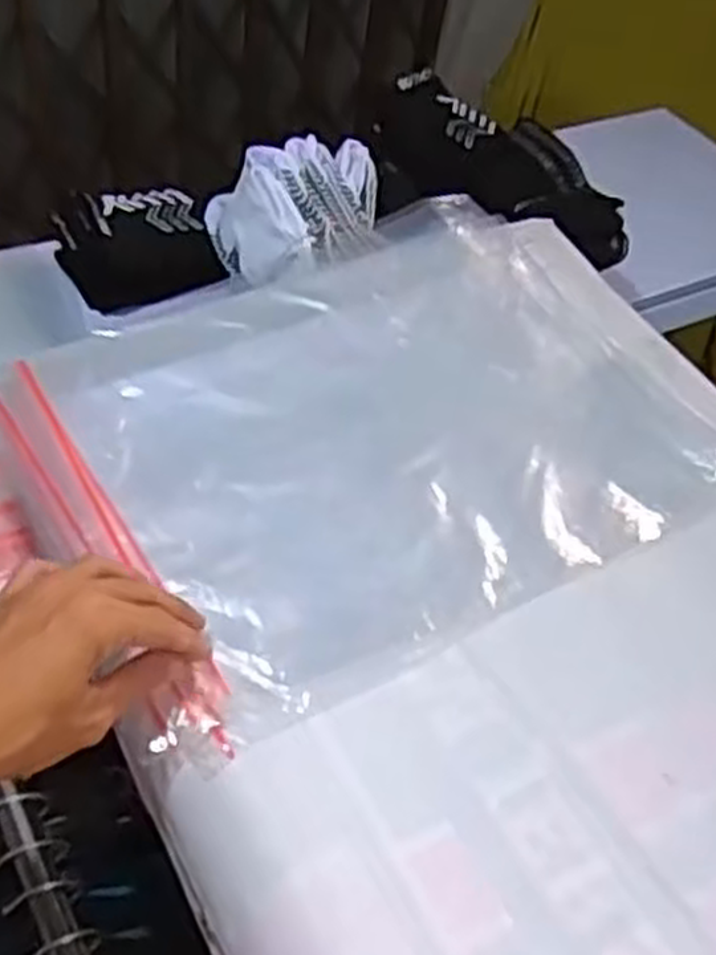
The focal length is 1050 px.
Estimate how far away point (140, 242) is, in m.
0.854
